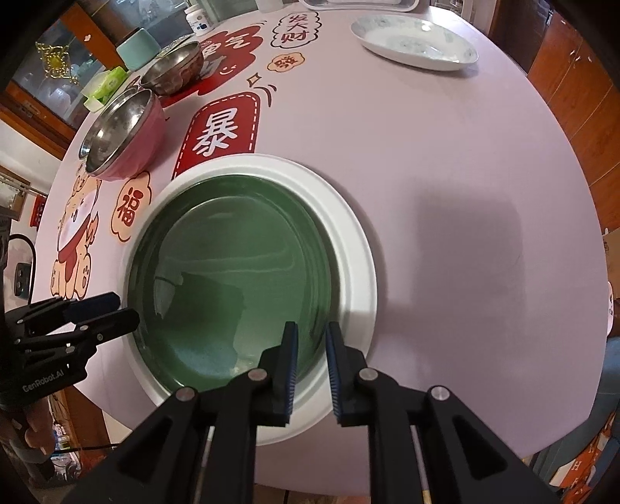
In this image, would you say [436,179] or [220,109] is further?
[220,109]

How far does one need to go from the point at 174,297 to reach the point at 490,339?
250 mm

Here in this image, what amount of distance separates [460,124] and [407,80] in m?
0.083

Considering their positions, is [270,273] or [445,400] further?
[270,273]

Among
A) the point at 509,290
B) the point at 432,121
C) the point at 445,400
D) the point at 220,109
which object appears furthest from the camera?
the point at 220,109

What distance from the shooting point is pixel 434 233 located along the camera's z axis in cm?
15.5

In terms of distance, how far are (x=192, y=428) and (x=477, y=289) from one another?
18.4 cm

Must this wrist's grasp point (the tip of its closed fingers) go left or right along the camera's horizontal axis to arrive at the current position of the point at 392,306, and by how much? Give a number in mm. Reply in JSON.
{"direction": "right", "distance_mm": 53}

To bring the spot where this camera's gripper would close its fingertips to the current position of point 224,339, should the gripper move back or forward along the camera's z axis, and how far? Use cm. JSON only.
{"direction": "forward", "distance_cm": 2.7}

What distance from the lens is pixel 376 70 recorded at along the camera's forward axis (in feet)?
0.650

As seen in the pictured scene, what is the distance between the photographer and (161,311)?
0.170 metres

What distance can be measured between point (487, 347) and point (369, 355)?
93 mm

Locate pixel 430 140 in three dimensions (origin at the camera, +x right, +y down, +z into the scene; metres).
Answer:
(0.107, -0.112, 0.170)

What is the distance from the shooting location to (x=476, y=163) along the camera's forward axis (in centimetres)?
15.9

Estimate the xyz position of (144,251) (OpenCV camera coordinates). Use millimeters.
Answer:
(-153, -14, 179)

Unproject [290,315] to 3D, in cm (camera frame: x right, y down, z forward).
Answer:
(-1.3, 3.1, 15.0)

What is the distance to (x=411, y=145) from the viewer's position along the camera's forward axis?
17.1 centimetres

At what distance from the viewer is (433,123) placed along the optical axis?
6.80 inches

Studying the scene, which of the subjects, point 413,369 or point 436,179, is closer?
point 413,369

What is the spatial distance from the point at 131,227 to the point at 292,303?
0.210 m

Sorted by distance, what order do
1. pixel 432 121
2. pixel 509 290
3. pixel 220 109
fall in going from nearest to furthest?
pixel 509 290
pixel 432 121
pixel 220 109

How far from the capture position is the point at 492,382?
124 millimetres

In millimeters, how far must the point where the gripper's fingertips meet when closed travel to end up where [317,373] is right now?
28

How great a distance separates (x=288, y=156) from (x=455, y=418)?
20.6 centimetres

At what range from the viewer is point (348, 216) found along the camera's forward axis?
15.0 centimetres

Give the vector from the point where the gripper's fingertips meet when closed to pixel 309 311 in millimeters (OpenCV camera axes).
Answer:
(-2, -8, 17)

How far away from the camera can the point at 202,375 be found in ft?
0.499
